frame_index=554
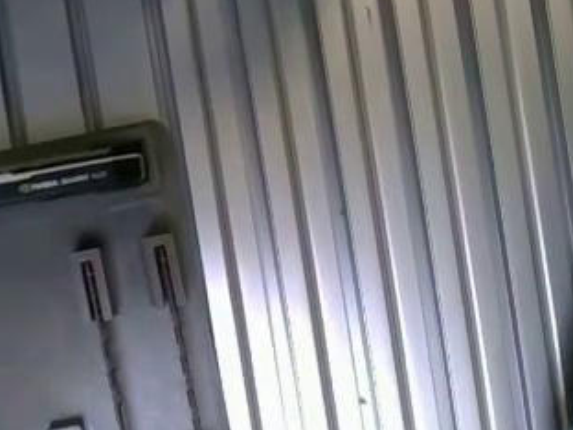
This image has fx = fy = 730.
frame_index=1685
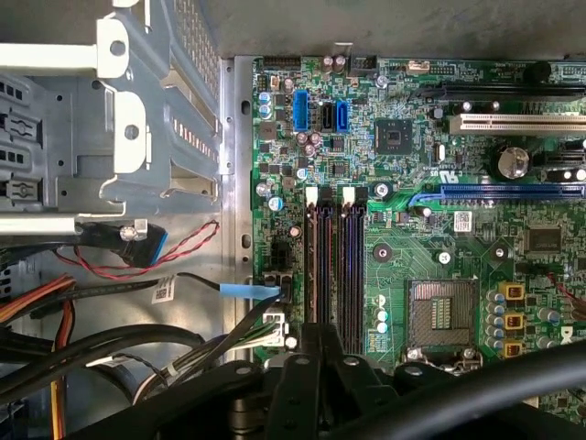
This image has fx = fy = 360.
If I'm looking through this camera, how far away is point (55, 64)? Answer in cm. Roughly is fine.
8
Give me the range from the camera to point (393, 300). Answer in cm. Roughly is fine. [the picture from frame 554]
39
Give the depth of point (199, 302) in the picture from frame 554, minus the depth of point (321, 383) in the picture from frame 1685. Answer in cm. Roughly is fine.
26
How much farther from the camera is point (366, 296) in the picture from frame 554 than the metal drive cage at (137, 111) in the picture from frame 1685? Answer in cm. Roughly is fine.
31
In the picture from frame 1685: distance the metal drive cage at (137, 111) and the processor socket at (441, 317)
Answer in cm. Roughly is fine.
22
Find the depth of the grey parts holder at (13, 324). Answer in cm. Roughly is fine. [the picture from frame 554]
35
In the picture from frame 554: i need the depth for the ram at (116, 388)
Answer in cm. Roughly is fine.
35
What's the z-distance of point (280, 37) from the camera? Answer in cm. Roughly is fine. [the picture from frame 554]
39
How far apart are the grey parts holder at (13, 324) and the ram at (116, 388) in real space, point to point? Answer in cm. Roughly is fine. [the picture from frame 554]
6
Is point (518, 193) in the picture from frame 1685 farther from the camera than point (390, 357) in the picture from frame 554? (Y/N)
N
